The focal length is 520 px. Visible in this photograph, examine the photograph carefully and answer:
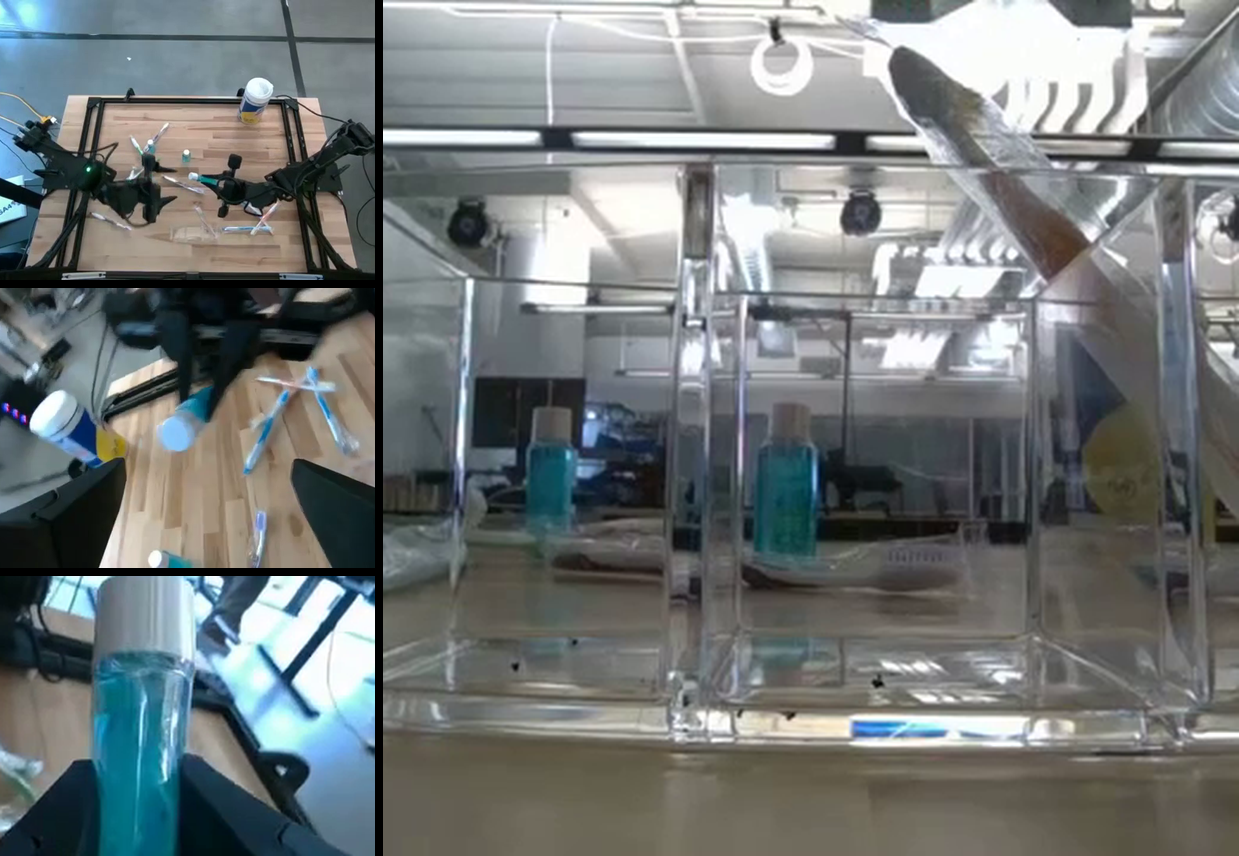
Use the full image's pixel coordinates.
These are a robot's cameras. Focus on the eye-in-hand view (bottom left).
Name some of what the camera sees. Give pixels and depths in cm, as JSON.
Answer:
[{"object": "teal tube", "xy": [133, 747], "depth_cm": 9.1}]

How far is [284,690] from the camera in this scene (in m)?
3.508

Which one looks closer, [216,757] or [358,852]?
[216,757]

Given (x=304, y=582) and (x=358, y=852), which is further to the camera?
(x=304, y=582)

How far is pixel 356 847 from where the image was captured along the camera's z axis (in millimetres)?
2479

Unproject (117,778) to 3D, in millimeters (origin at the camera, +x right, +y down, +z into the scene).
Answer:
(-12, 11, 90)

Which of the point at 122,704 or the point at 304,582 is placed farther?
the point at 304,582

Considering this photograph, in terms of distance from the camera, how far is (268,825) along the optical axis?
3.06 inches

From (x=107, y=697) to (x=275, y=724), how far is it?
9.789ft

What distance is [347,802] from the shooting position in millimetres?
2757

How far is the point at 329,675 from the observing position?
4.157m

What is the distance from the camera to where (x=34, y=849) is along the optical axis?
2.56 inches

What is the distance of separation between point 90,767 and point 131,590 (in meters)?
0.035

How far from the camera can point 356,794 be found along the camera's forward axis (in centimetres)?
288.1

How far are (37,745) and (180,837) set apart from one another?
1.479ft

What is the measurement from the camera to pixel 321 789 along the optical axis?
272.0 cm

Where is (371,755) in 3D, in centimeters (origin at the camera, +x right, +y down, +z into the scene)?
(109.0, 23.2, 340.0)

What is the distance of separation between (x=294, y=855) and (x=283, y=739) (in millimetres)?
2917
